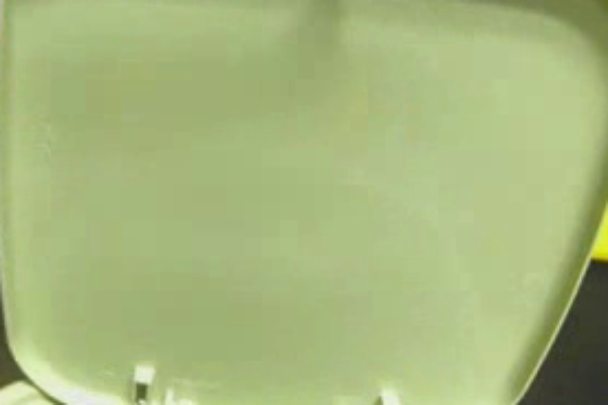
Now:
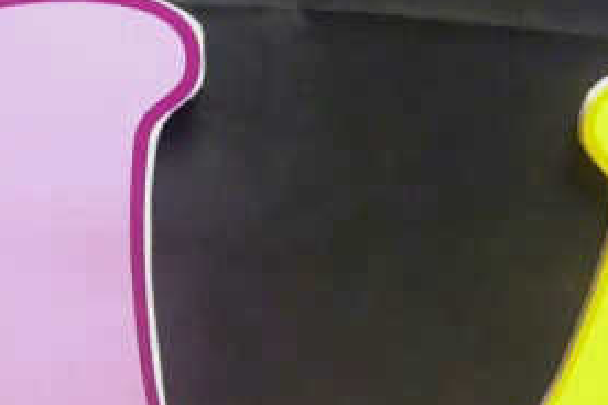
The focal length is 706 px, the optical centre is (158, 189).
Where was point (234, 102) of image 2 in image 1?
out of view
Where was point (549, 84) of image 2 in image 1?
out of view
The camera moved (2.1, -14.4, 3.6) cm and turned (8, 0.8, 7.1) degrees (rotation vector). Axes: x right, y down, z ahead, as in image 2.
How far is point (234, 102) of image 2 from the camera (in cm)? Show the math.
In image 1: out of view, so can't triangulate
Depth: about 28.0 cm
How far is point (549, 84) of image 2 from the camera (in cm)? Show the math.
In image 1: out of view, so can't triangulate
Depth: about 26.0 cm
